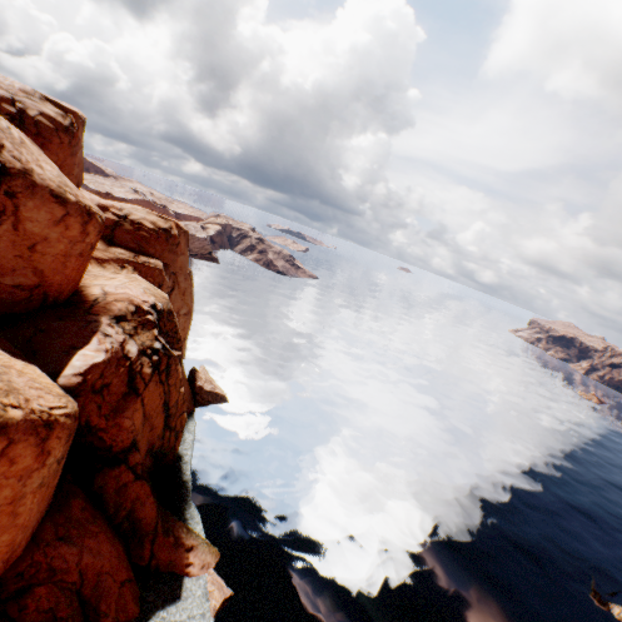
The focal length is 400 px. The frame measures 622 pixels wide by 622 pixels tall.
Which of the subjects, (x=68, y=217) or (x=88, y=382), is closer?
(x=88, y=382)

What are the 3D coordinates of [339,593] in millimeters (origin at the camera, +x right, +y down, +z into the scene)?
(2203, 22256, 32829)

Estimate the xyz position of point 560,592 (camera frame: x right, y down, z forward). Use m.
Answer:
(24.92, 28.18, 42.39)

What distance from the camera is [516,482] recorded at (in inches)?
2407

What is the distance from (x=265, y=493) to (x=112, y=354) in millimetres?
21972

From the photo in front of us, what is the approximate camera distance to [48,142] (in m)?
30.4

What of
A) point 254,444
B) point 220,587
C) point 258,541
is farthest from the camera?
point 254,444

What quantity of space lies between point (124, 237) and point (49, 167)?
18534 millimetres

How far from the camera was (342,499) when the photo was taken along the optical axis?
4333cm

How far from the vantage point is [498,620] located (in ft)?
119

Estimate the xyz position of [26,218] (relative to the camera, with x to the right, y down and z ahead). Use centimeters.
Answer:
(-1819, -593, 2483)

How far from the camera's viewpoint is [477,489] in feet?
181

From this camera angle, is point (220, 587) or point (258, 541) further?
point (258, 541)

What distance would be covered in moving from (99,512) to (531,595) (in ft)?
132

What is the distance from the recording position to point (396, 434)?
61.5 meters

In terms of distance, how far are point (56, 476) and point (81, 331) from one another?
9550 millimetres

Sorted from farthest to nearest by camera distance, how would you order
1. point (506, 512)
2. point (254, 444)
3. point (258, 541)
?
point (506, 512), point (254, 444), point (258, 541)

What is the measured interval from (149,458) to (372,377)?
53.8 metres

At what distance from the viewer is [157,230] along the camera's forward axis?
4870 centimetres

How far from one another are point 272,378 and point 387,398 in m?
22.5

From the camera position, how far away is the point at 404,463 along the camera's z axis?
5472 centimetres

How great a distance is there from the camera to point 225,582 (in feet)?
98.9

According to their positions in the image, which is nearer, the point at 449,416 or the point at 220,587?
the point at 220,587
